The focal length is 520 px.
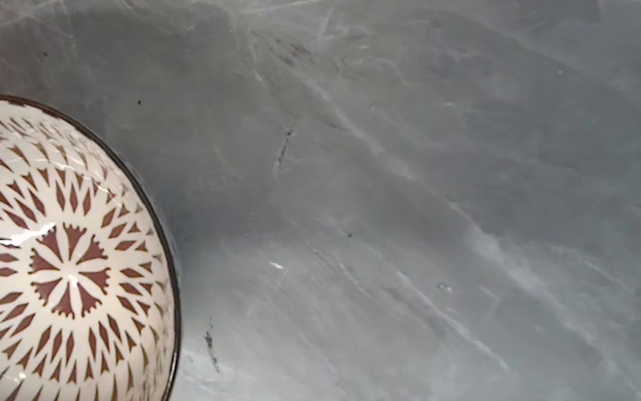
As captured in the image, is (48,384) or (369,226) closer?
(48,384)

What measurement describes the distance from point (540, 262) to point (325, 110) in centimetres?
9.6

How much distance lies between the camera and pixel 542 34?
0.732 ft

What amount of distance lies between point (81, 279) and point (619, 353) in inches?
7.91

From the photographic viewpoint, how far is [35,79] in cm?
19.3

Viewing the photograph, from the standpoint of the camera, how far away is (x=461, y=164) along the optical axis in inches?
8.63

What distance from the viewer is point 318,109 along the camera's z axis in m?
0.21

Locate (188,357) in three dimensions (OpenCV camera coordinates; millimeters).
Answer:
(-53, 58, 204)

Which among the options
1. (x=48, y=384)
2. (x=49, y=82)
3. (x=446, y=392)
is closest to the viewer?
(x=48, y=384)

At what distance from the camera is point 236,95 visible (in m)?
0.21

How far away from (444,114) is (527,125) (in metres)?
0.03

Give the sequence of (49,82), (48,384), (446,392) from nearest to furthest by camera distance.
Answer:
(48,384) → (49,82) → (446,392)

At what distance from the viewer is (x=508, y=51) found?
0.22m

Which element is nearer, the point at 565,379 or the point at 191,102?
the point at 191,102

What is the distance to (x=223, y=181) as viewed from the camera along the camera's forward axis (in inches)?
8.09

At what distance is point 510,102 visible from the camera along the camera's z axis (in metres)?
0.22

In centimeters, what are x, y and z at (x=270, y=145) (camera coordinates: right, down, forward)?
(-2.1, -2.0, 20.8)

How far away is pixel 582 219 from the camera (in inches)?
8.90

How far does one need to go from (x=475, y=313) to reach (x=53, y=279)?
0.16 meters

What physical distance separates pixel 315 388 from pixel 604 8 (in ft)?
0.56

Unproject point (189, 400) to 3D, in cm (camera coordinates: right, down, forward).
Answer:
(-5.3, 7.5, 20.5)

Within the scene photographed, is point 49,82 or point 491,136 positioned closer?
point 49,82
